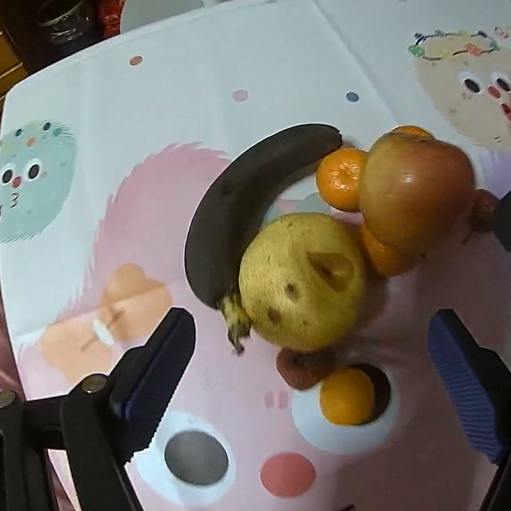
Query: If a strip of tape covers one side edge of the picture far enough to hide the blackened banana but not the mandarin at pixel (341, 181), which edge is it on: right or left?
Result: left
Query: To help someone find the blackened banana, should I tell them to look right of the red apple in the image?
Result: no
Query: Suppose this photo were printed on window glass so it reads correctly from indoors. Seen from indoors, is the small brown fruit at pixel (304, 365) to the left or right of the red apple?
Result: left
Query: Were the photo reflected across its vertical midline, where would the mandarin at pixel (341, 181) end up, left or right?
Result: left
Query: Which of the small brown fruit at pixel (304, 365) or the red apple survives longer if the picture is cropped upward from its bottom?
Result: the red apple
